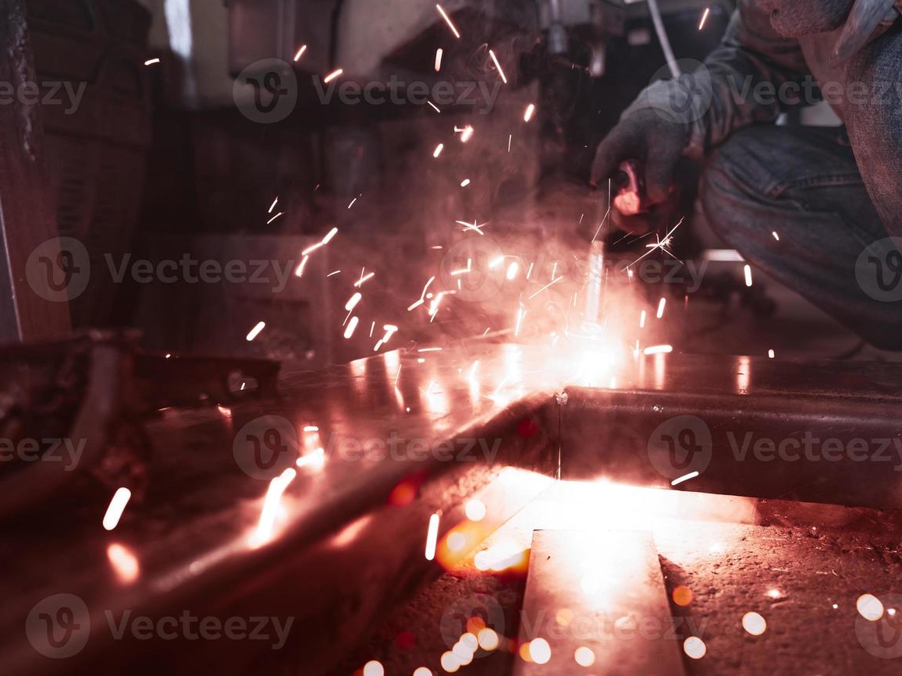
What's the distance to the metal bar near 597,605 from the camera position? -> 23 inches
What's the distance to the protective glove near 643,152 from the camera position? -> 45 inches
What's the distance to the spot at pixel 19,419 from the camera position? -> 19 inches
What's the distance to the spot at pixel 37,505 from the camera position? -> 19 inches
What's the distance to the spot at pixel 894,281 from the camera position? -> 44 inches
